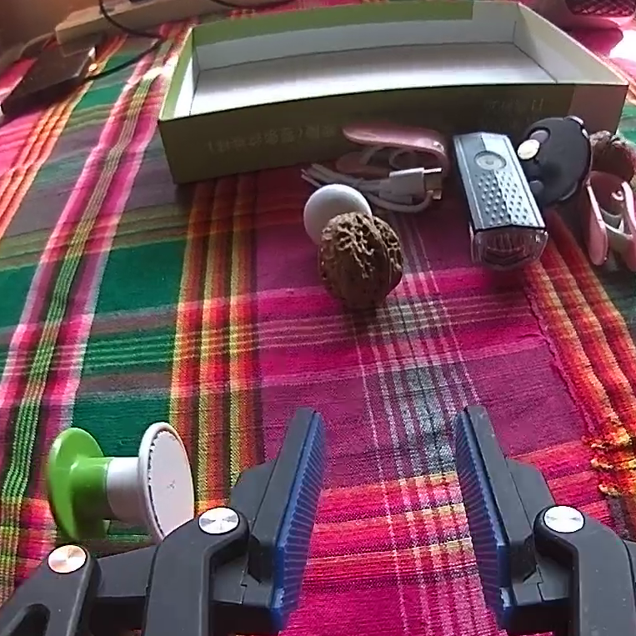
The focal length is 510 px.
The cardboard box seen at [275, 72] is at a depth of 12.4 in.
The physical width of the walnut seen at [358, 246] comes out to 1.1 in.
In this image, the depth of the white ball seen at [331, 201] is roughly 7.3 in.
